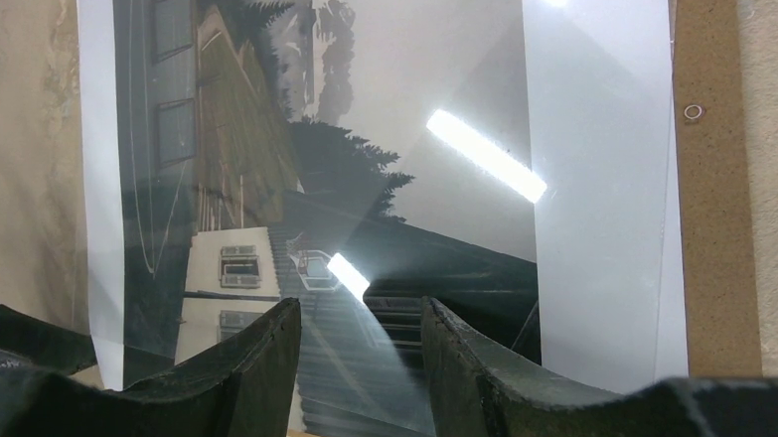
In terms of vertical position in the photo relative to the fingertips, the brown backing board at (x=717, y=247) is further up.
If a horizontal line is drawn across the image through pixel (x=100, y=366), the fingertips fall above it.
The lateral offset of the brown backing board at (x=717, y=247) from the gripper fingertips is 9.5 centimeters right.
